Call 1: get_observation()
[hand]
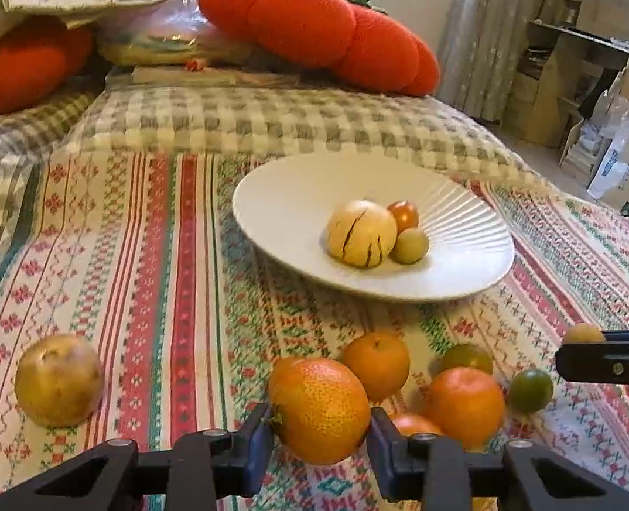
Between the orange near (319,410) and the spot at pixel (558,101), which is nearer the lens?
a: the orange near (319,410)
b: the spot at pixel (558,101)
a
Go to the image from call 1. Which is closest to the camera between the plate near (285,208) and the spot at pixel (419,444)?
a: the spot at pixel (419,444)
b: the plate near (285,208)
a
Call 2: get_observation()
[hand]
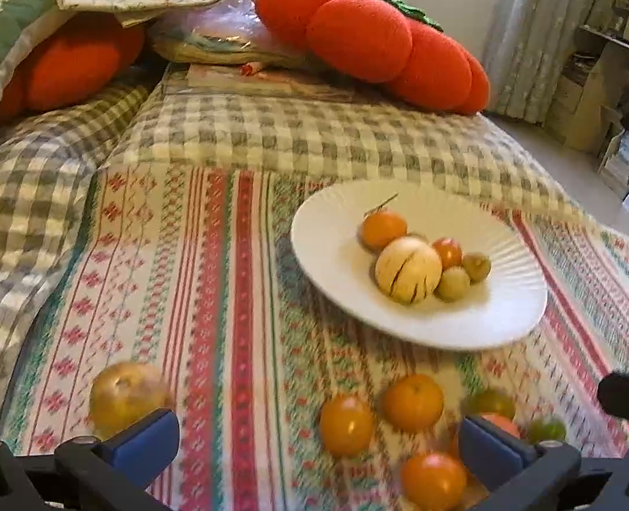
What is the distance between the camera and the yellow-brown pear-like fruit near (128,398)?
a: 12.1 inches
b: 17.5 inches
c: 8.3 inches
c
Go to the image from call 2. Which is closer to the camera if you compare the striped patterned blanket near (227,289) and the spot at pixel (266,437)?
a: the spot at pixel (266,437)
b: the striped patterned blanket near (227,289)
a
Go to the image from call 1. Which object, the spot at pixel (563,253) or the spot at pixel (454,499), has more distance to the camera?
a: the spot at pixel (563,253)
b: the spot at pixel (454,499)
a
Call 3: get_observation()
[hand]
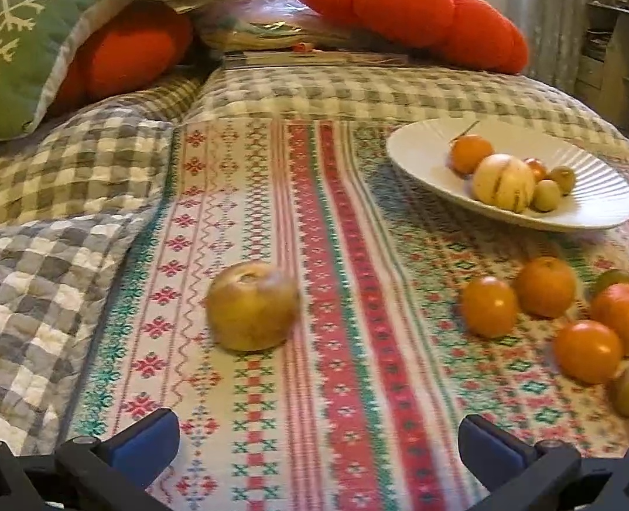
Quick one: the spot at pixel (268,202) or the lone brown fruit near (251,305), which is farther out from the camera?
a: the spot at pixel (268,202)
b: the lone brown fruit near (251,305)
a
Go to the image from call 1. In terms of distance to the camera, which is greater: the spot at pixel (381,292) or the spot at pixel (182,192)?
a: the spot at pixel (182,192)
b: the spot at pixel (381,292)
a
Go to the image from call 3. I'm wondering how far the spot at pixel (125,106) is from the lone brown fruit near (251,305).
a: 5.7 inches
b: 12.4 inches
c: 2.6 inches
b
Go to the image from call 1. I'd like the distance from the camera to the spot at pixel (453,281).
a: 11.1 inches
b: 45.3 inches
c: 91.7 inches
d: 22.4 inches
a
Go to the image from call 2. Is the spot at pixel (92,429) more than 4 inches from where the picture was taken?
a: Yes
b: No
a
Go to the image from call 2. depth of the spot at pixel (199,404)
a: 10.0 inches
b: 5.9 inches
a
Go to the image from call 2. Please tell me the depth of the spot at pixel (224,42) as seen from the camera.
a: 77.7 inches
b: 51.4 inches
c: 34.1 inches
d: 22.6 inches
d
